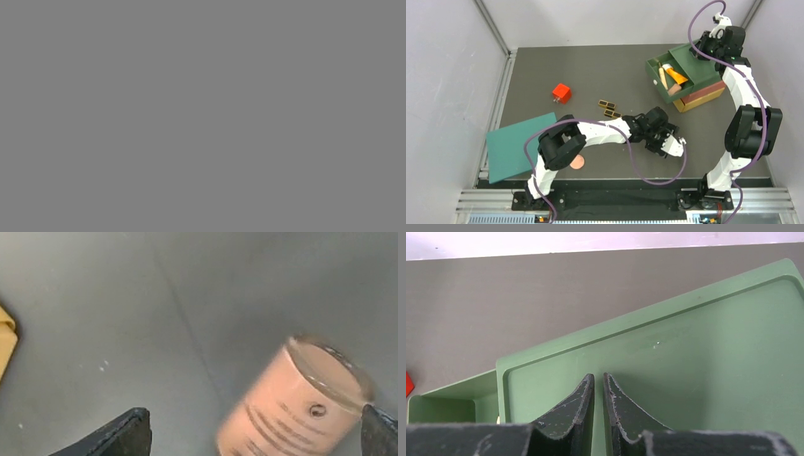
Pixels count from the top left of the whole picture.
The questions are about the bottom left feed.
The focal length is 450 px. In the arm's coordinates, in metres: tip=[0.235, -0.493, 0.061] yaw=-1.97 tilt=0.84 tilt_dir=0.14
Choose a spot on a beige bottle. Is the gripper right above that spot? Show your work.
Beige bottle: pixel (286, 426)
Spot straight below the gripper: (269, 412)
Gap right in the image ≈ 0.006 m
Gap up in the image ≈ -0.005 m
Image right, in the arm's axes = (cos(yaw), sin(yaw)) = (cos(-1.97), sin(-1.97)) = (-0.389, -0.921)
Image up, in the arm's axes = (-sin(yaw), cos(yaw)) = (0.921, -0.389)
Move = gap right × image right + gap up × image up = 0.006 × (-0.389, -0.921) + (-0.005) × (0.921, -0.389) = (-0.007, -0.004) m
Goal = tip + move = (0.235, -0.493) + (-0.007, -0.004) = (0.228, -0.497) m
Distance to move = √((-0.007)² + (-0.004)²) = 0.008 m
Lined up (within 0.02 m)? 0.008 < 0.02, so yes
